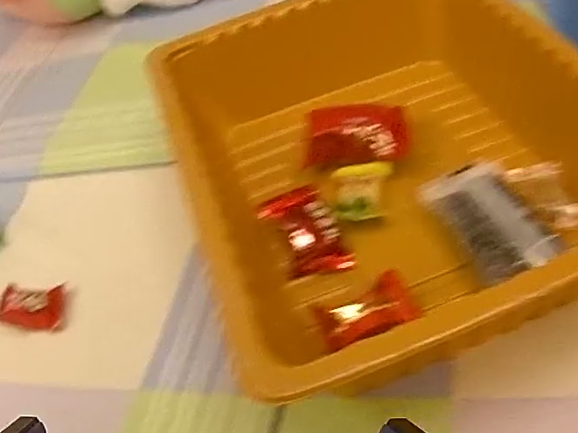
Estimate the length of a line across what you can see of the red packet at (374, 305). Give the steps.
Physical span ≈ 4.3 cm
Edges: (321, 328), (407, 291)
Apparent span = √((407 - 321)² + (328 - 291)²) = 94 px
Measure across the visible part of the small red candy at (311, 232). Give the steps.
Physical span ≈ 2.7 cm
Edges: (288, 245), (335, 220)
Apparent span = √((335 - 288)² + (245 - 220)²) = 53 px
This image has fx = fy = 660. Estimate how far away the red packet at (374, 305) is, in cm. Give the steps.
Distance from the camera = focal length × physical span / apparent span = 660 × 4.3 / 94 = 30.2 cm
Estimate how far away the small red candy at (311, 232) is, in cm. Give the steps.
Distance from the camera = focal length × physical span / apparent span = 660 × 2.7 / 53 = 33.6 cm
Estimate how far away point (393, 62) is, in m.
0.414
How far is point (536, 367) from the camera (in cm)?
25.5
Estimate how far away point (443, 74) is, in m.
0.402
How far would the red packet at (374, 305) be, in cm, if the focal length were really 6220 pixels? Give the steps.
Distance from the camera = focal length × physical span / apparent span = 6220 × 4.3 / 94 = 284.5 cm
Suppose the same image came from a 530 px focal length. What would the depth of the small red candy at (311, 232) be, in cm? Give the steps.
Distance from the camera = focal length × physical span / apparent span = 530 × 2.7 / 53 = 27.0 cm
